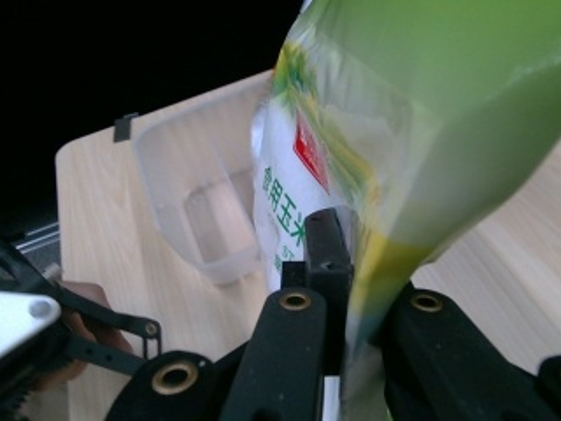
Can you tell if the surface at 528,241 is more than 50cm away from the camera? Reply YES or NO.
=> NO
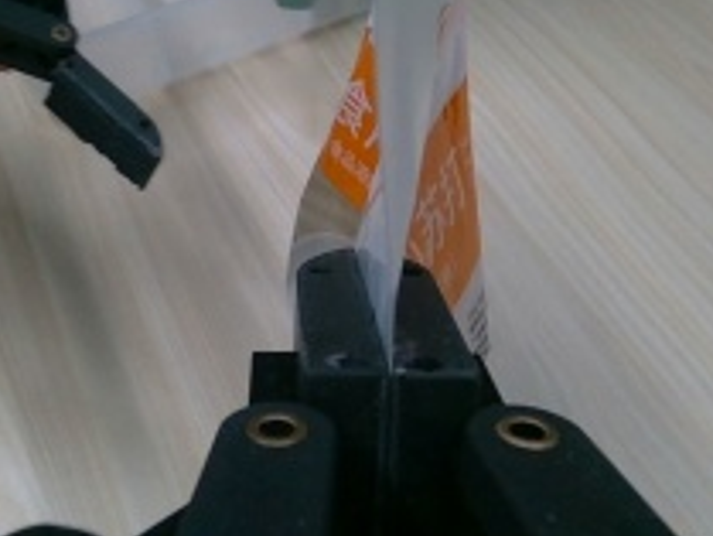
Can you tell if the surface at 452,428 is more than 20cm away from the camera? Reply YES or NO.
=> NO
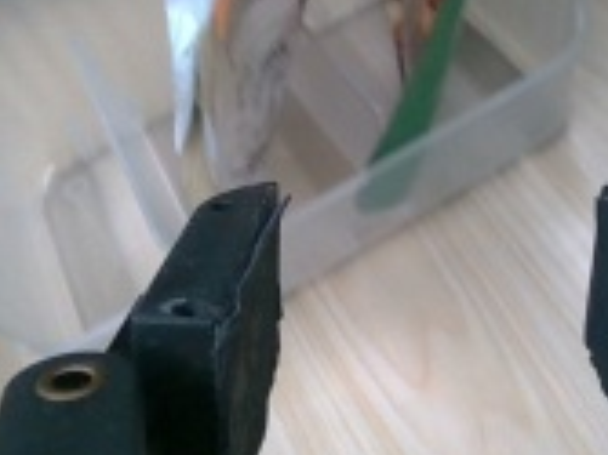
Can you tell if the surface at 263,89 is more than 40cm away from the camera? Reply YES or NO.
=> NO
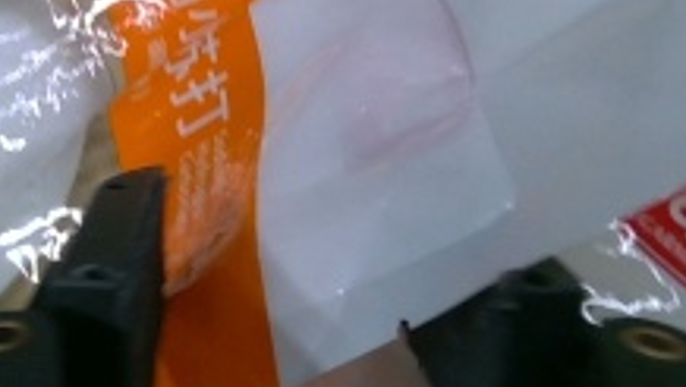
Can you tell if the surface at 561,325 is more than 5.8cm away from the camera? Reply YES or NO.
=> YES
